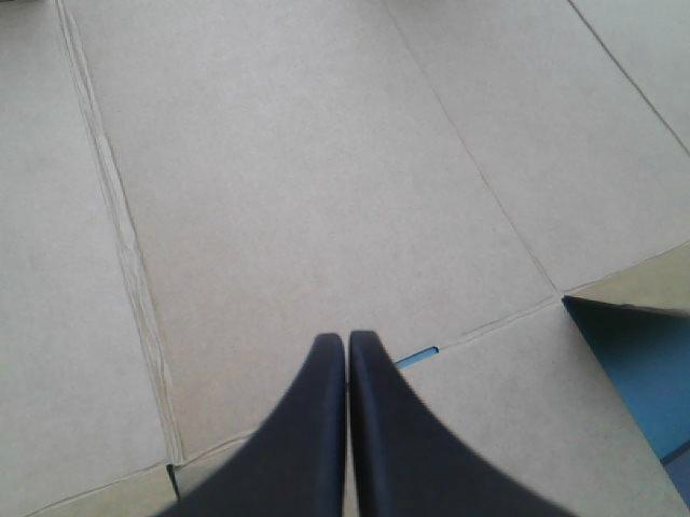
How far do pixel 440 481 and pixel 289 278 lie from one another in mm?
191

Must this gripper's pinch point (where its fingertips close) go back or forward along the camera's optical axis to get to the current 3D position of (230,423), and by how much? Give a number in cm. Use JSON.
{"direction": "forward", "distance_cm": 10.9}

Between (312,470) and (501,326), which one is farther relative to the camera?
(501,326)

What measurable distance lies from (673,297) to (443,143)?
0.420ft

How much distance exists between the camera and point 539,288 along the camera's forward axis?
246mm

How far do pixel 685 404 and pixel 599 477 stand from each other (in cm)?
5.1

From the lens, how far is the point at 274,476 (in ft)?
0.219

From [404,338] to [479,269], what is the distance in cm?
4.9

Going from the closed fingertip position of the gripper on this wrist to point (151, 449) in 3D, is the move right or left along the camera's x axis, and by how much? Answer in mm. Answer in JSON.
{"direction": "left", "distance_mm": 81}

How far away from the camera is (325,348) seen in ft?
0.352

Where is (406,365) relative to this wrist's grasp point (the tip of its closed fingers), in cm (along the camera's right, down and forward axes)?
(2.7, 2.7, 11.5)

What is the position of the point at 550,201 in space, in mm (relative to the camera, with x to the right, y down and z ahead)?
(103, -15, 264)

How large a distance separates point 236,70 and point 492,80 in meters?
0.143

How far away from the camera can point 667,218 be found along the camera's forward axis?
0.261 m

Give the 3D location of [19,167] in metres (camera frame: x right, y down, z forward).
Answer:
(-0.168, -0.034, 0.282)

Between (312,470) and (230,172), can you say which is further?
(230,172)

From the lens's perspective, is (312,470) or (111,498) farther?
(111,498)

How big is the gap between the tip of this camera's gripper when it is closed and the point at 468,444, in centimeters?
12.6

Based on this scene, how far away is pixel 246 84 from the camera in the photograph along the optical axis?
0.299 metres

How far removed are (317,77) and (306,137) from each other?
0.040m

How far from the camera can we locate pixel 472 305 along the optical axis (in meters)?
0.244

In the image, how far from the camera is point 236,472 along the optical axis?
68 millimetres

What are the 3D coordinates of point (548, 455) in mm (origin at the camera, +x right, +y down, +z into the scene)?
(84, 91, 218)

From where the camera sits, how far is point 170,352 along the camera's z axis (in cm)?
24.0

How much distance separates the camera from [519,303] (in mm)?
244
